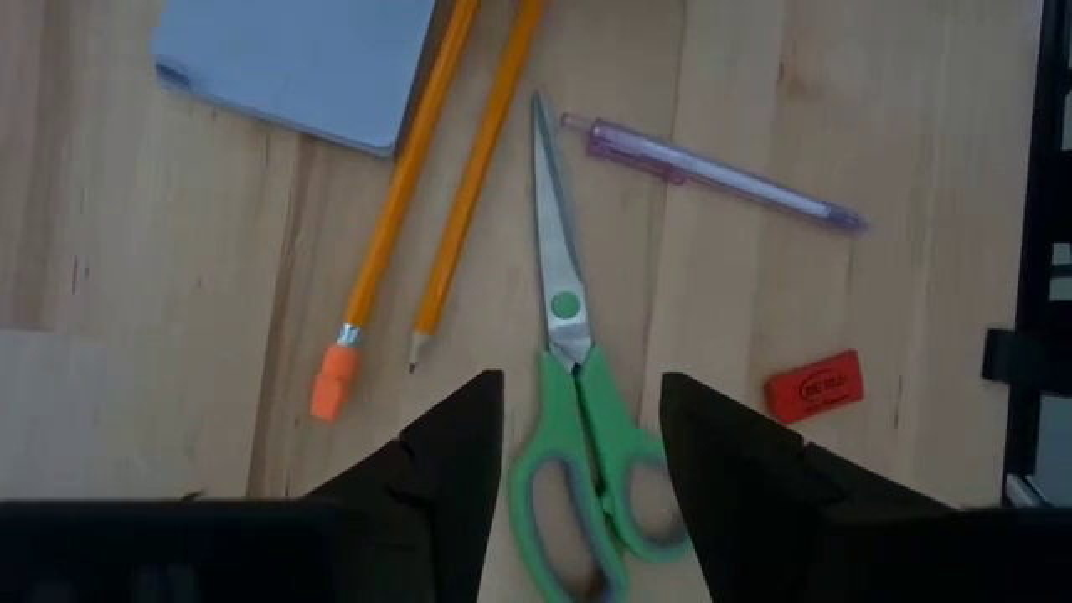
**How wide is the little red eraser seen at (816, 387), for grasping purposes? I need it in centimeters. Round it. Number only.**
2

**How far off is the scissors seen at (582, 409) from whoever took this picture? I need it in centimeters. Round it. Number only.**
21

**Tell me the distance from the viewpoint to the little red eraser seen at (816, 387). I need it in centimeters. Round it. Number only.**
23

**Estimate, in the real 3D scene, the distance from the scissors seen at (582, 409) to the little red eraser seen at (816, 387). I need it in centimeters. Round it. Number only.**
11

